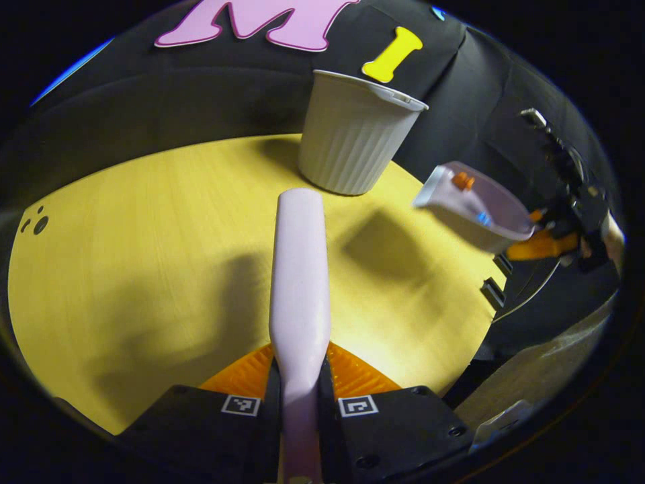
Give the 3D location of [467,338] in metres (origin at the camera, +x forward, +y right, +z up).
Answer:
(0.274, 0.260, -0.183)

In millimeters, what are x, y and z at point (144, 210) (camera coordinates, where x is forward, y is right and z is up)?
(245, -273, 59)

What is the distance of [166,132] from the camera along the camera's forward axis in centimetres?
30.4

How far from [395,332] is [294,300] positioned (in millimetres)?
201

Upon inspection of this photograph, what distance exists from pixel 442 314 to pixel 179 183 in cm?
51.0

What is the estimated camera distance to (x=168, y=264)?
214 millimetres

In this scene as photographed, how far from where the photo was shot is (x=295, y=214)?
0.489 feet

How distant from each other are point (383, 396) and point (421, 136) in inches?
35.87

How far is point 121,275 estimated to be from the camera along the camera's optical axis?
0.581ft

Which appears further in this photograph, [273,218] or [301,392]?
[273,218]

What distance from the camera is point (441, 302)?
0.308m

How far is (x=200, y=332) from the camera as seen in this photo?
0.180 meters

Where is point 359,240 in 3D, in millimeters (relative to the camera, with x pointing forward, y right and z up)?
(340, 60, 3)

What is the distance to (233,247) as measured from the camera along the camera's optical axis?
26.1 cm

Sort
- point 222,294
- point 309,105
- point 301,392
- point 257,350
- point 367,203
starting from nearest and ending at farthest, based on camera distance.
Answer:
1. point 301,392
2. point 257,350
3. point 222,294
4. point 309,105
5. point 367,203

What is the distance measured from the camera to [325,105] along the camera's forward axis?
27.4cm

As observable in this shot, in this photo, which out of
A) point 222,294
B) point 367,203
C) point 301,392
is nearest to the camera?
point 301,392

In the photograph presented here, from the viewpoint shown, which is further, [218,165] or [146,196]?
[218,165]

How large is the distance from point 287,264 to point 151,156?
1.528 feet

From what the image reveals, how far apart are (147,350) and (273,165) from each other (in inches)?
16.50

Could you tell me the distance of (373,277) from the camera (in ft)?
0.983

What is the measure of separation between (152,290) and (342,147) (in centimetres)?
36.1
